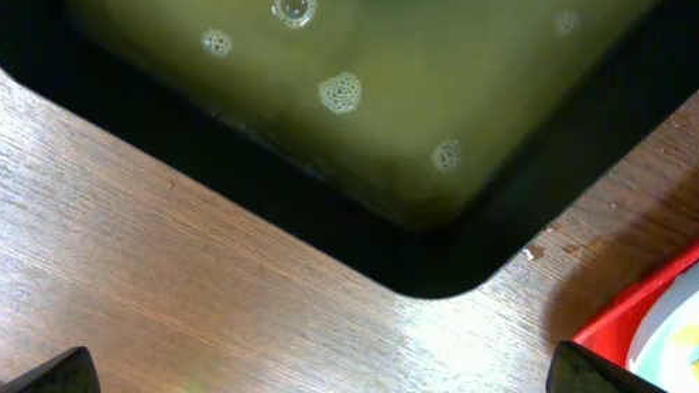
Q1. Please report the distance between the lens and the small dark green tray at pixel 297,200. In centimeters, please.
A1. About 17.4 cm.

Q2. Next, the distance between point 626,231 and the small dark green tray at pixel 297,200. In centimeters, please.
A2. Looks like 13.8 cm.

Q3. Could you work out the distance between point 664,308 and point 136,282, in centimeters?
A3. About 24.6 cm.

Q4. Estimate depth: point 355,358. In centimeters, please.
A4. Somewhere near 24.7 cm.

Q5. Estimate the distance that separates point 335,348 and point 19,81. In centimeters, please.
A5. About 18.5 cm apart.

